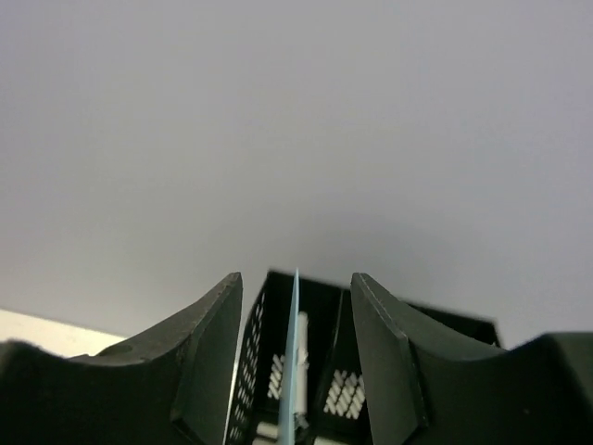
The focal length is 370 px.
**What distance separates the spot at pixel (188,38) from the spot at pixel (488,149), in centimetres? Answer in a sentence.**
The distance from the spot at pixel (188,38) to the spot at pixel (488,149) is 34.3cm.

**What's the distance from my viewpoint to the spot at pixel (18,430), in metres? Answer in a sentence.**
The spot at pixel (18,430) is at a depth of 0.035m.

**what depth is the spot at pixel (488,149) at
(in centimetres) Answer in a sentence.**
In this image, the depth of the spot at pixel (488,149) is roughly 39.3cm.

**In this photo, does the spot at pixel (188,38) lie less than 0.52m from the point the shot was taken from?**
Yes

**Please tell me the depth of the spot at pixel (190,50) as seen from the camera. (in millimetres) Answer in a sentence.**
In camera coordinates, the spot at pixel (190,50) has a depth of 388mm.

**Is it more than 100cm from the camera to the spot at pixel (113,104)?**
No

